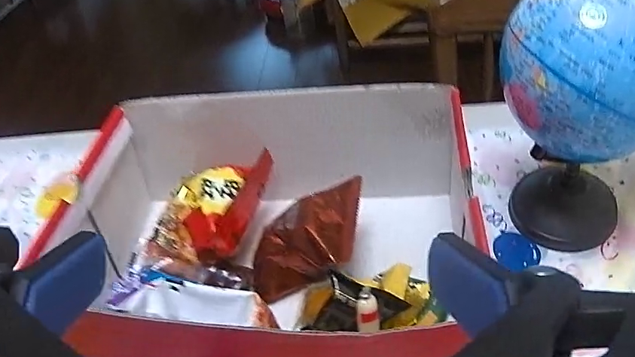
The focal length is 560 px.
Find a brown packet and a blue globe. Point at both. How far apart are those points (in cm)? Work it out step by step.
Brown packet: pixel (312, 239), depth ≈ 36.7 cm
Blue globe: pixel (592, 53), depth ≈ 29.7 cm
Offset across the image ≈ 20.5 cm
Depth offset = 36.7 - 29.7 = 7.0 cm
Straight-line distance = sqrt(offset across the image^2 + depth offset^2) = sqrt(20.5^2 + 7.0^2) = 21.7 cm
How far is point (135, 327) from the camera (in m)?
0.280
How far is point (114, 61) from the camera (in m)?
2.592
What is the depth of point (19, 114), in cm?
228.2
